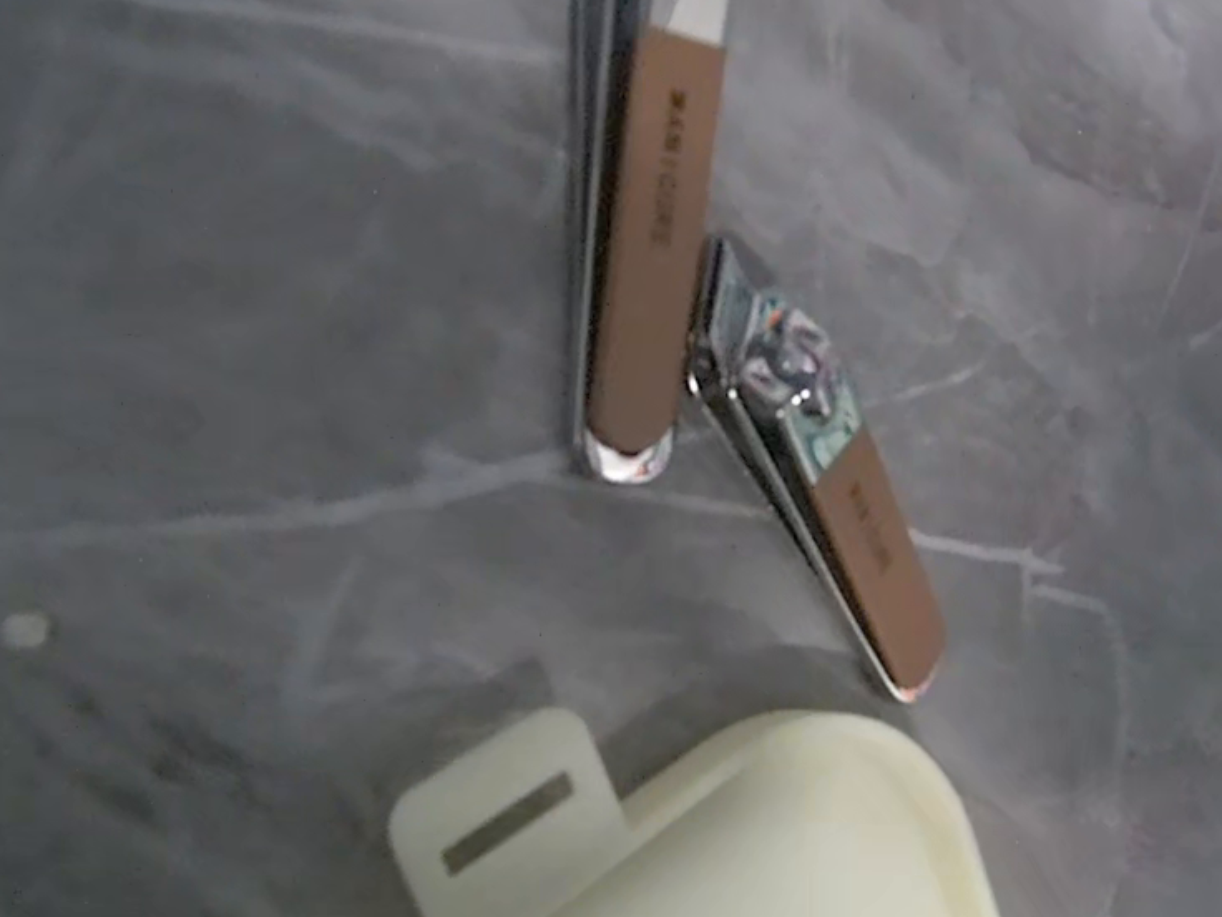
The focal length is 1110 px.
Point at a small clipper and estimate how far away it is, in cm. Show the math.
Location: (769, 381)
Endpoints: (768, 499), (870, 434)
Span in the image = √((870 - 768)² + (499 - 434)²) = 121 px
True span ≈ 1.3 cm
Depth = focal length · true span / span in the image = 1110 · 1.3 / 121 = 11.9 cm
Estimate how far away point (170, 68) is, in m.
0.087
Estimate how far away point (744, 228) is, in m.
0.122
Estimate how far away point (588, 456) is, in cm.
11.3
